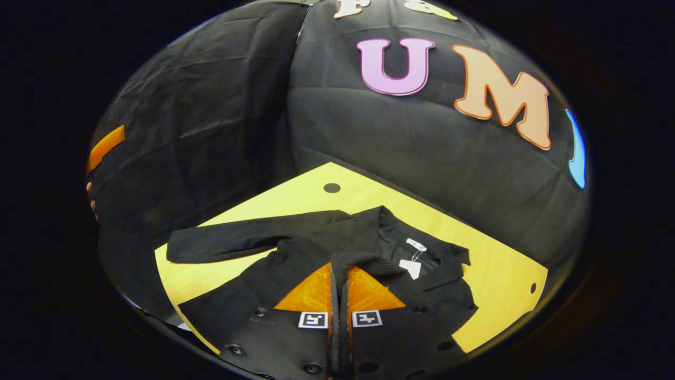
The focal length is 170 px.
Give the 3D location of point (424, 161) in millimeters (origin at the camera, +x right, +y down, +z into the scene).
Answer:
(312, -177, 529)

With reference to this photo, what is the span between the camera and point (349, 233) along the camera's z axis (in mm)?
351

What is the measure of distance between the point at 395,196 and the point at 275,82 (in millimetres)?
835

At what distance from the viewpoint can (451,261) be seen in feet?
0.925

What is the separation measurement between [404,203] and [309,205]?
26.7 centimetres

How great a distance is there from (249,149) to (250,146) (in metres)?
0.020

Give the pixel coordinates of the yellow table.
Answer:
(495,274)

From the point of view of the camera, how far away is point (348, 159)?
698mm

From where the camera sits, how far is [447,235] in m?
0.367

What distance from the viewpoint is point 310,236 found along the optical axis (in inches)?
13.24

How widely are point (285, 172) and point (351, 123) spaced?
0.544 meters

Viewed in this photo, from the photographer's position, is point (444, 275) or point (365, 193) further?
point (365, 193)

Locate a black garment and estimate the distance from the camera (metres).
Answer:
(296, 274), 0.274 metres

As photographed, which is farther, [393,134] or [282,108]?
[282,108]

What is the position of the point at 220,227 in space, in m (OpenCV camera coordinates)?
(-0.275, 0.056, 0.352)

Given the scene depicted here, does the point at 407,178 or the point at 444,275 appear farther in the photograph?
the point at 407,178

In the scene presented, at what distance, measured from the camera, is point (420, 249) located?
0.316 m

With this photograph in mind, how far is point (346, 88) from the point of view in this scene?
52.1cm

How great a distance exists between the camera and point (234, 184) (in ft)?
2.610
